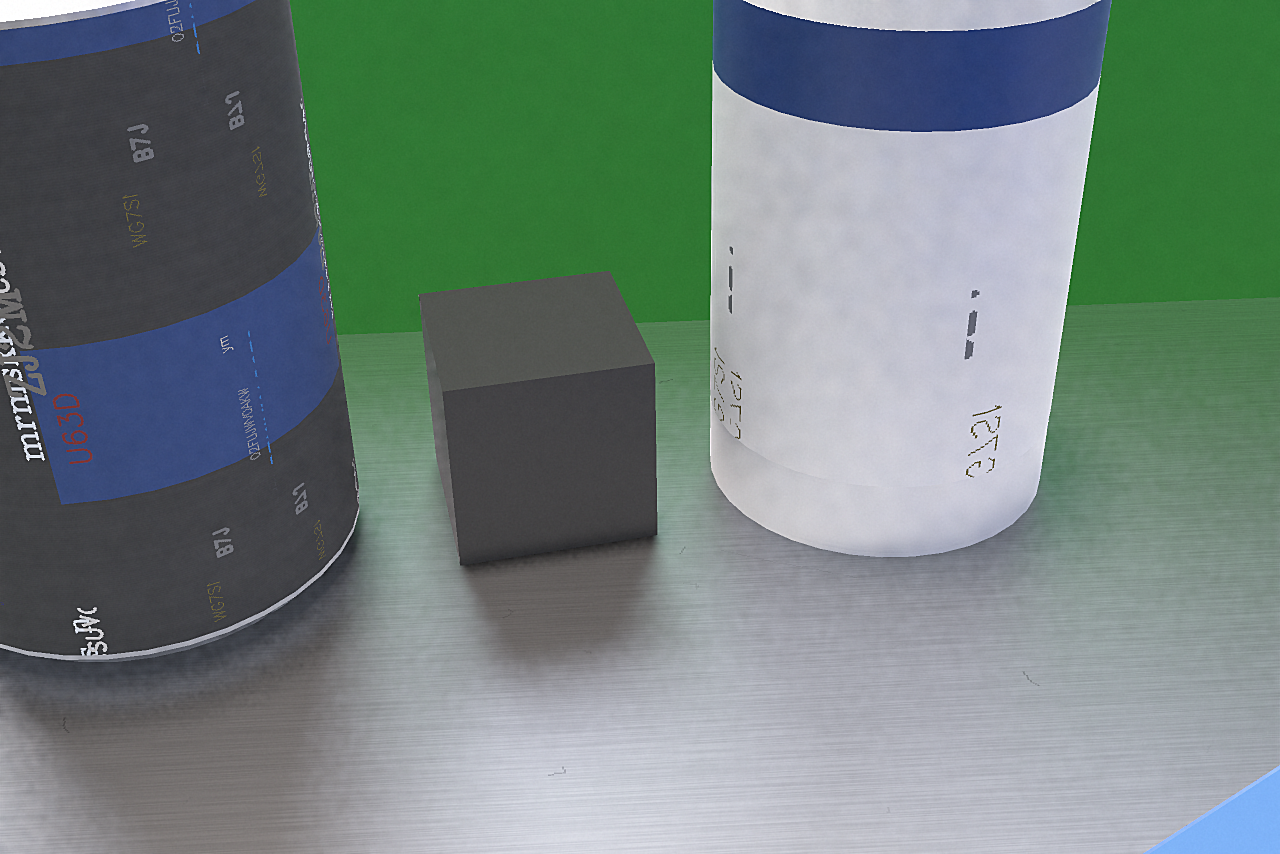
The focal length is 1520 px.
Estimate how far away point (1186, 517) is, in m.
0.275
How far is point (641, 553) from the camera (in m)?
0.269
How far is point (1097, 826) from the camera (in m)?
0.213
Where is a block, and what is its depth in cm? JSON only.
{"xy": [541, 415], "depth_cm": 25.4}
